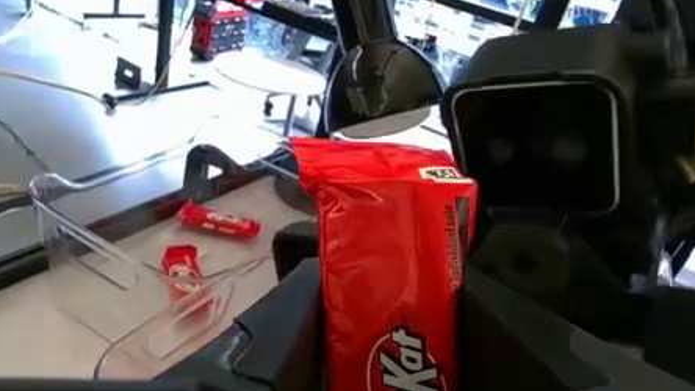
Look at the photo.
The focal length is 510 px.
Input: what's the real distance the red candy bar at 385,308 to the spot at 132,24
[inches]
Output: About 173.4 inches.
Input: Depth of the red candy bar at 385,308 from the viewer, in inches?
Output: Approximately 3.3 inches.
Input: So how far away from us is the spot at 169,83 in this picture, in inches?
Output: Close to 130.6 inches.
